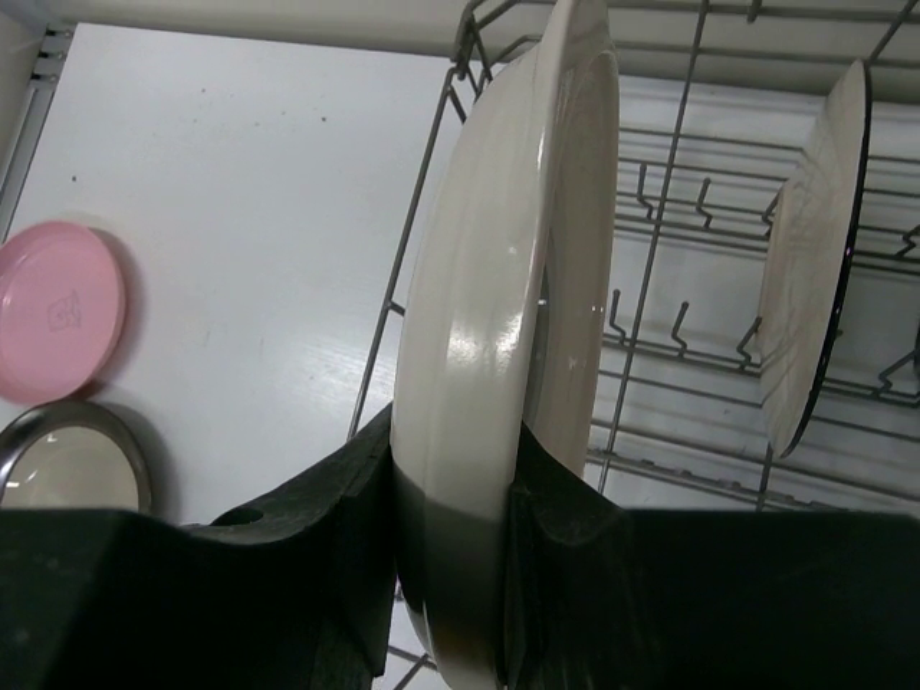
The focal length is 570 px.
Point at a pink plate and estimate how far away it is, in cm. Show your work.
Pixel: (62, 288)
Opposite edges: (62, 222), (62, 397)
Apparent size = 397 − 222 = 175 px
Real size ≈ 19.4 cm
Depth = focal length × real size / apparent size = 570 × 19.4 / 175 = 63.2 cm
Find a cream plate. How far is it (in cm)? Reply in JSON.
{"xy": [812, 237], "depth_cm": 25.0}
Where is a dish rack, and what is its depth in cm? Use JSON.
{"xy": [697, 190], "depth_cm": 46.8}
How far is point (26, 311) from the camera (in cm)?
62.3
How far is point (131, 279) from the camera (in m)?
0.596
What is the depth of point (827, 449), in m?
0.406
